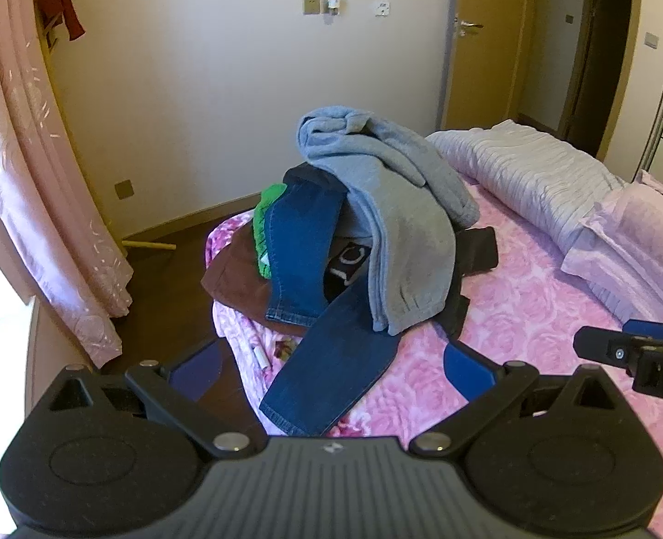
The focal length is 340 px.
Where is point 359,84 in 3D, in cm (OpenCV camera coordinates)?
(14.4, -100.6, 168.6)

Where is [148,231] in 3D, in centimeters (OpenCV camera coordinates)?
(-96.2, -19.7, 163.7)

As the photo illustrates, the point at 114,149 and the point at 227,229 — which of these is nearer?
the point at 227,229

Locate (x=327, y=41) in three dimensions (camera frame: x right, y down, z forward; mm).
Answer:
(-26, -1118, 1434)

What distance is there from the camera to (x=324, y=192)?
63.4 cm

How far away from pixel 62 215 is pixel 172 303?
649 millimetres

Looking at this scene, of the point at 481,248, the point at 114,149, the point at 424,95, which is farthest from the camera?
the point at 424,95

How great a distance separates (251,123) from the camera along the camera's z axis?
1568 mm

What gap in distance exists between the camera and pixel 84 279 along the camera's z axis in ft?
3.441

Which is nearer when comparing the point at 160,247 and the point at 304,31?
the point at 304,31

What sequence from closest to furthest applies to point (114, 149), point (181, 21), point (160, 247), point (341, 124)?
point (341, 124) < point (181, 21) < point (114, 149) < point (160, 247)

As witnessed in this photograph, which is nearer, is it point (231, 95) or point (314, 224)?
point (314, 224)

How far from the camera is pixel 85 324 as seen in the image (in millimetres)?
956

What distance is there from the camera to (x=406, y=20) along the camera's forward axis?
150.8 centimetres

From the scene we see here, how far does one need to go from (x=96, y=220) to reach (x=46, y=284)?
1.312 feet

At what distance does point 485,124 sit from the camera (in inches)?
87.56

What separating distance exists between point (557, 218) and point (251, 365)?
873 millimetres

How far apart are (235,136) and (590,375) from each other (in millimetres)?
1729

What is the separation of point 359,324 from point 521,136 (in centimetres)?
109.5

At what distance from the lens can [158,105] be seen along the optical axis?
4.143ft

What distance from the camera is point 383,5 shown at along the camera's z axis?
139.6 cm

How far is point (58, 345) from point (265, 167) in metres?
1.328

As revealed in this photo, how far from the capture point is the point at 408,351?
2.147 ft
